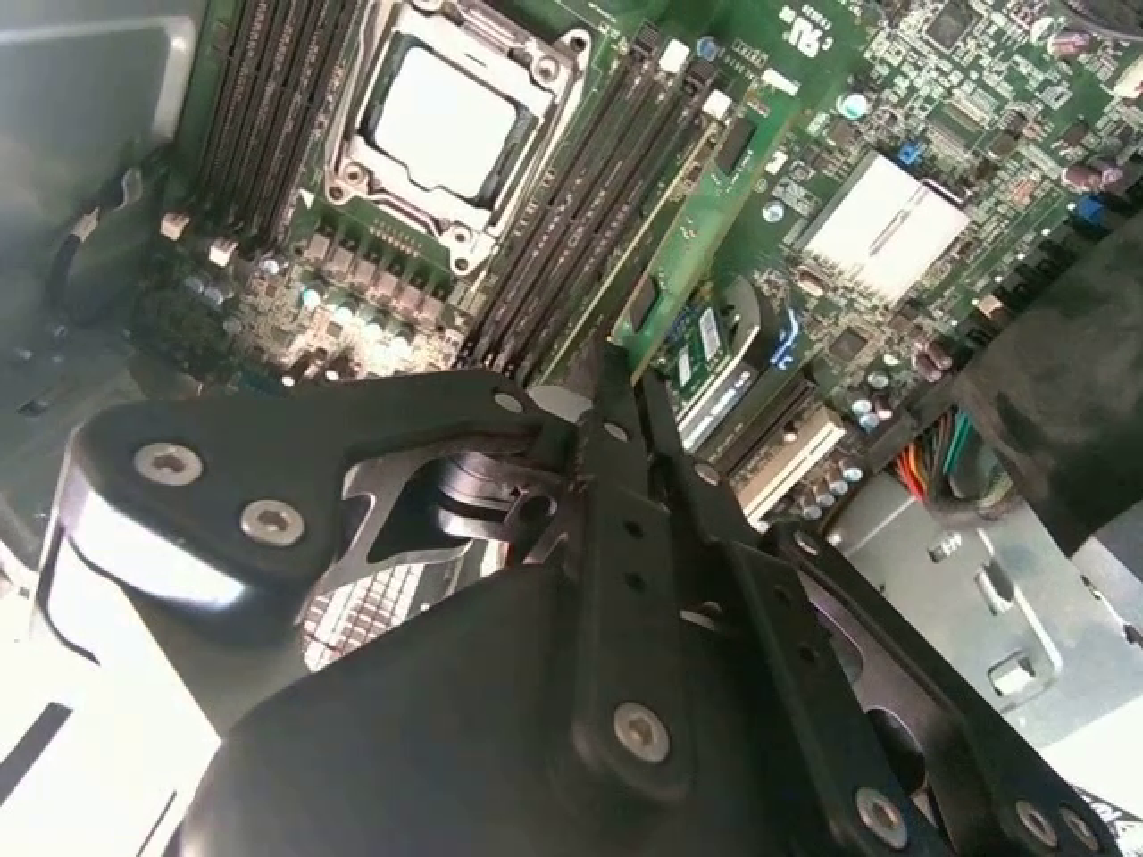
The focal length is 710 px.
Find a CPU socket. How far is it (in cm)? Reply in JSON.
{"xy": [458, 108], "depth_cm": 25.2}
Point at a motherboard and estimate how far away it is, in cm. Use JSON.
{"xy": [792, 200], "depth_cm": 26.6}
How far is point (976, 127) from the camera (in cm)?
24.6
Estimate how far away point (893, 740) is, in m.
0.101
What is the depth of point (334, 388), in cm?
9.8
